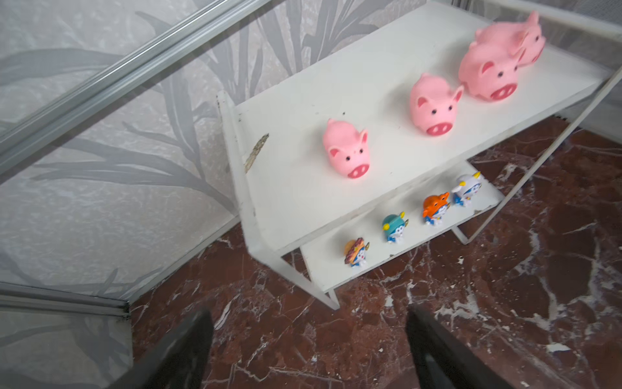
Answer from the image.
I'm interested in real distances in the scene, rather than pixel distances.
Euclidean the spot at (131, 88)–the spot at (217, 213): 0.35 m
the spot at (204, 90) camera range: 0.41 m
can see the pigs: yes
